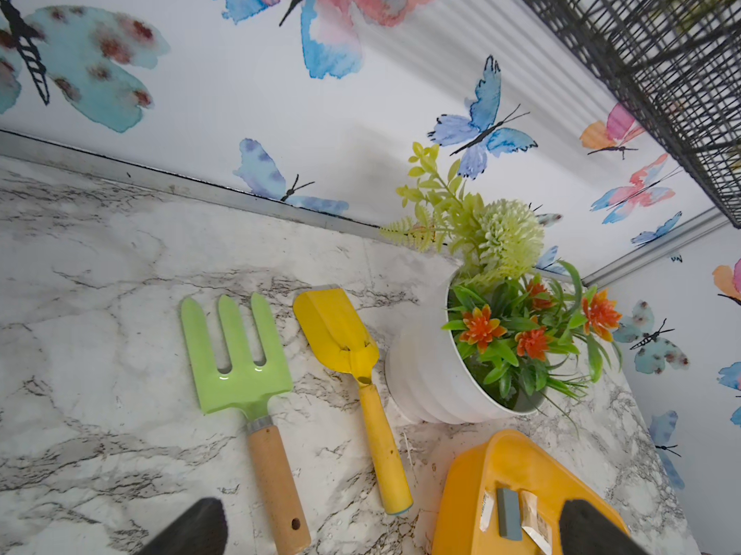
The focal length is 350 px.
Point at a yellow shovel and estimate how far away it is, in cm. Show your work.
Location: (341, 343)
Edges: (317, 290), (408, 487)
Span in pixels = √((408 - 317)² + (487 - 290)²) = 217 px
Physical span ≈ 18.5 cm
Depth = focal length · physical span / span in pixels = 350 · 18.5 / 217 = 29.8 cm
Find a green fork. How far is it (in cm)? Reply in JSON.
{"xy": [244, 389], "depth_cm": 27.1}
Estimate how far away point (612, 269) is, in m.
0.789
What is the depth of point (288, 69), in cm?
28.3
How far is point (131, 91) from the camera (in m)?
0.269
